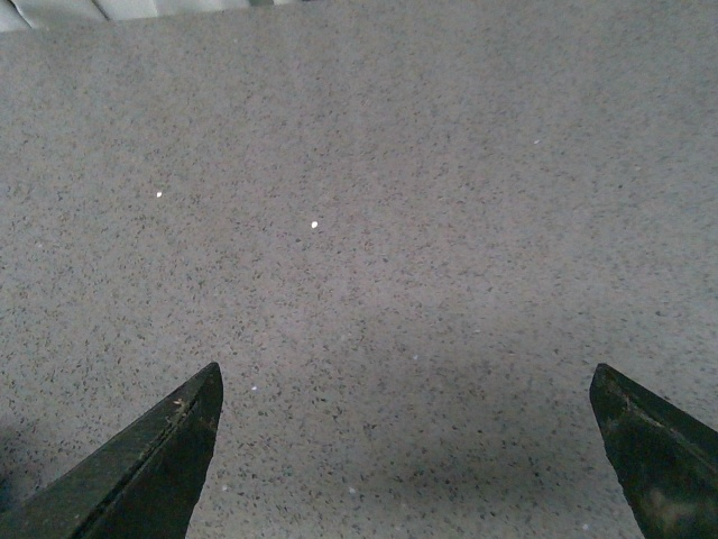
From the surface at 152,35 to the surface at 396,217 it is 33.0 centimeters.
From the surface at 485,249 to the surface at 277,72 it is 24.8 centimeters.
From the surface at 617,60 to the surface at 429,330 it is 28.4 centimeters.
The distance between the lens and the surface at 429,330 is 27.6 centimeters.
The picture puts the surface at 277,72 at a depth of 39.8 centimeters.
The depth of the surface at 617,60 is 36.3 centimeters.
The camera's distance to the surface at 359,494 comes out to 23.9 centimeters.
